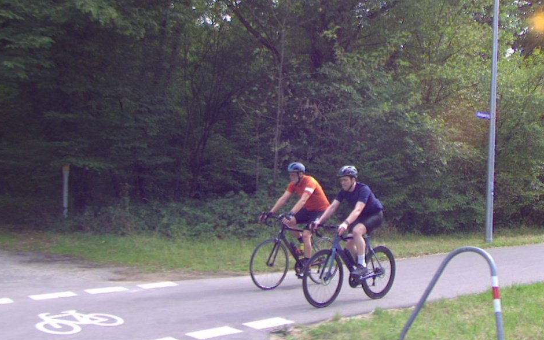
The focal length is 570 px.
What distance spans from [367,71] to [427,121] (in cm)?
212

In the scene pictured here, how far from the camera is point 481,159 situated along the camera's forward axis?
1753cm

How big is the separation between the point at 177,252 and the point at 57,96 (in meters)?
7.55

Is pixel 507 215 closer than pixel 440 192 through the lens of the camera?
No

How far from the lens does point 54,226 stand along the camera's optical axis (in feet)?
45.3

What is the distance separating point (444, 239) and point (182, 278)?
7.73 meters

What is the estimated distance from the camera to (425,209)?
14.9 meters

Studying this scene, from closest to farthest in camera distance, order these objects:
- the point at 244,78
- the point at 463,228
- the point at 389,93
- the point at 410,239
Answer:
the point at 410,239 → the point at 389,93 → the point at 463,228 → the point at 244,78

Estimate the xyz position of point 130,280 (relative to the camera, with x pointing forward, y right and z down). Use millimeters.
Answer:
(8151, -2002, 1516)

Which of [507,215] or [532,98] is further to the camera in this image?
[507,215]

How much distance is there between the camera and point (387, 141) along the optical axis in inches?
604

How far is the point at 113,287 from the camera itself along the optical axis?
7420 mm

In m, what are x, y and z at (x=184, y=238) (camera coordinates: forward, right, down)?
(11.62, -1.75, 1.34)

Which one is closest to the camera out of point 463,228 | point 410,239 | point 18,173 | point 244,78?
point 410,239

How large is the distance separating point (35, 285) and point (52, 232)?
6188 mm

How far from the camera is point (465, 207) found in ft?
52.7

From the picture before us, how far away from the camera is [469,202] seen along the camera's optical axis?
1602 centimetres

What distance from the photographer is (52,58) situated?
14892 millimetres

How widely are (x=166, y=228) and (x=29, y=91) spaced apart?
6.92 metres

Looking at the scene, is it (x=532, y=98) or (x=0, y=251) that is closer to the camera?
(x=0, y=251)

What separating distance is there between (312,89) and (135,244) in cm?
825

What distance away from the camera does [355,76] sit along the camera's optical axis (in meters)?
15.1

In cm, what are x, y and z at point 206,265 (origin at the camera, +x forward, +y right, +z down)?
(962, -109, 154)
